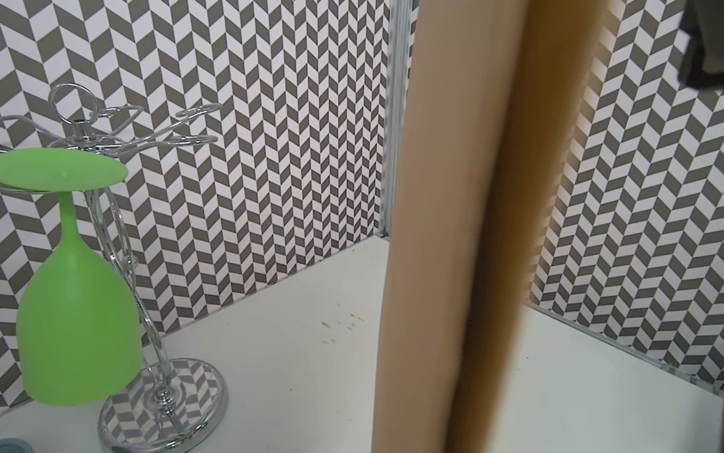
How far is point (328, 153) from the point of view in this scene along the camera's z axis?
779 mm

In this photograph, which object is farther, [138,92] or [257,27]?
[257,27]

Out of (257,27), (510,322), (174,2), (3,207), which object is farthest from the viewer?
(257,27)

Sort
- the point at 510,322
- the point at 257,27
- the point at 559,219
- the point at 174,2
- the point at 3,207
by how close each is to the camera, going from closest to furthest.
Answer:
the point at 510,322, the point at 3,207, the point at 174,2, the point at 257,27, the point at 559,219

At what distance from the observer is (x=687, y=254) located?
574mm

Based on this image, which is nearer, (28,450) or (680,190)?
(28,450)

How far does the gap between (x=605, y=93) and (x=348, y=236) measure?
538mm

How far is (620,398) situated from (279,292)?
1.833 ft

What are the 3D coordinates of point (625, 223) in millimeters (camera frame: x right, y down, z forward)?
(416, -4, 614)

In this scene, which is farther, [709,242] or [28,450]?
[709,242]

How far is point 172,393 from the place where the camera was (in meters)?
0.481

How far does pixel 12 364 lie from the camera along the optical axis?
49.9 centimetres

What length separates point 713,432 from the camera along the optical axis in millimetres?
501

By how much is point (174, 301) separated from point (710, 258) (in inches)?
32.49

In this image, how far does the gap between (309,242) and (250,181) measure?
0.643 feet

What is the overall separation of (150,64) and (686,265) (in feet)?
2.668

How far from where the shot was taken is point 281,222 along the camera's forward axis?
74.4cm

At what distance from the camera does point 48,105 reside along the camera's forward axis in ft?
1.515

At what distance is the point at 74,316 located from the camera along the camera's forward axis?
0.954 feet

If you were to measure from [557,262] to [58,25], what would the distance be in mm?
799

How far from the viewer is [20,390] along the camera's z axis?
1.680 feet

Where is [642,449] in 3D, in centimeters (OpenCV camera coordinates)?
(34.7, 26.0, 47.2)

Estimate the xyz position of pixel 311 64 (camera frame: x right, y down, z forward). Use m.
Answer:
(-0.088, -0.267, 0.690)
